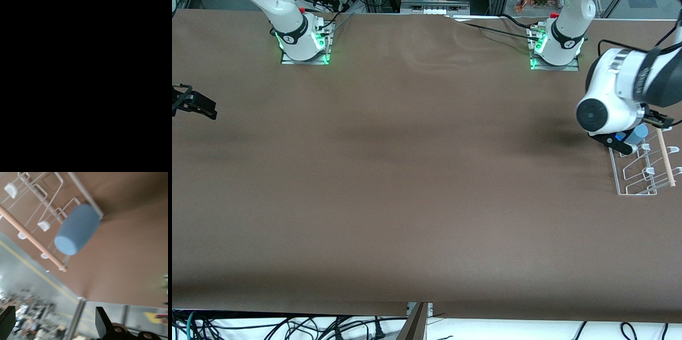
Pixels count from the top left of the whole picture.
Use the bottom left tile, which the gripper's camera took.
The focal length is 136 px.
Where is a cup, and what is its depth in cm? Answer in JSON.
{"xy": [77, 229], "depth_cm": 27.9}
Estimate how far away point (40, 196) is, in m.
0.402
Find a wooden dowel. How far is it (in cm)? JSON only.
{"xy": [14, 224], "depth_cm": 26.7}
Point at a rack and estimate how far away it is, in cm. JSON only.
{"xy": [39, 193], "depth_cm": 39.4}
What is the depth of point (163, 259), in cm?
39.6
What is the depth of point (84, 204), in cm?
35.2
